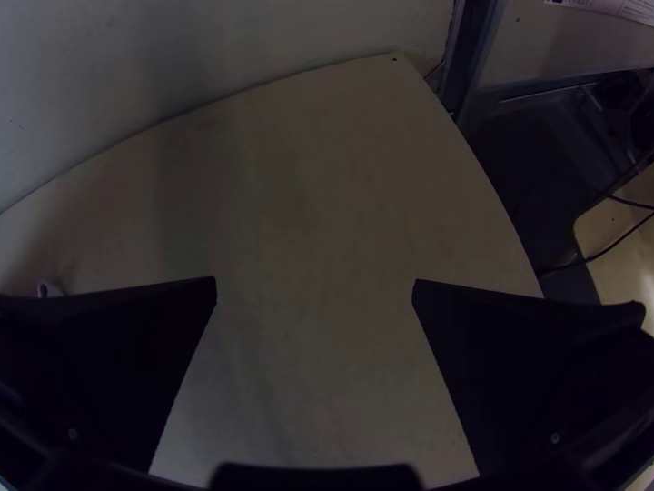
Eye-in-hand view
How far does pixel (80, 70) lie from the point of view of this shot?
Its depth is about 272 millimeters.

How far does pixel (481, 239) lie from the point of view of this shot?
Its depth is about 318 millimeters.

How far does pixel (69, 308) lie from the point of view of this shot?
Its depth is about 45 millimeters.

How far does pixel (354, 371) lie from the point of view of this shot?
Its depth is about 289 millimeters.

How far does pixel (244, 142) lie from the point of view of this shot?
Its depth is about 376 millimeters.

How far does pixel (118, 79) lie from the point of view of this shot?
Its depth is about 315 millimeters.

